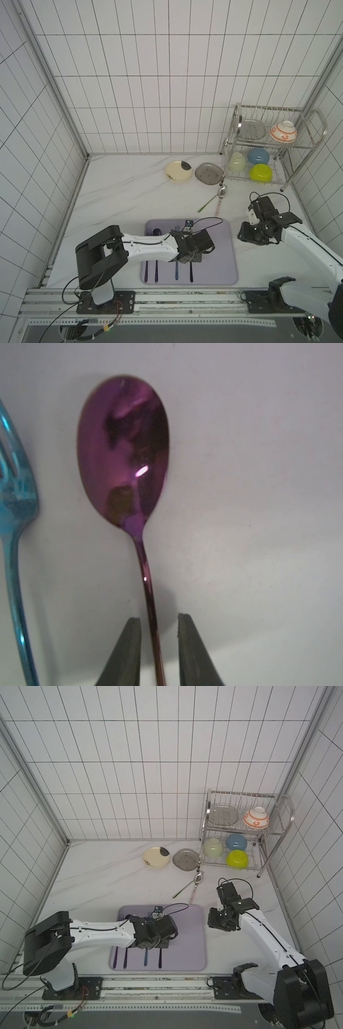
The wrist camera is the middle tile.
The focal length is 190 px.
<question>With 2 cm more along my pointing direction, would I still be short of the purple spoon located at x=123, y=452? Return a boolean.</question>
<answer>False</answer>
